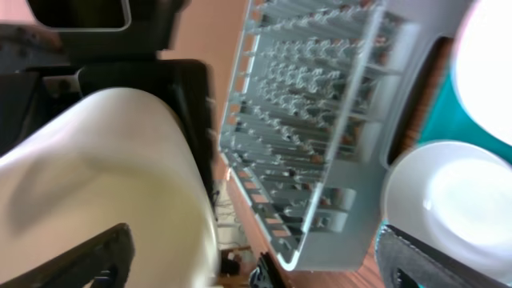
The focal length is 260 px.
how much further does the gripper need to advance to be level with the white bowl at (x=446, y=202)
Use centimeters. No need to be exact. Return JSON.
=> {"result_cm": 14}
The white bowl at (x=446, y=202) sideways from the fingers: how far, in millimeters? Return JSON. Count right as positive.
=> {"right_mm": 192}
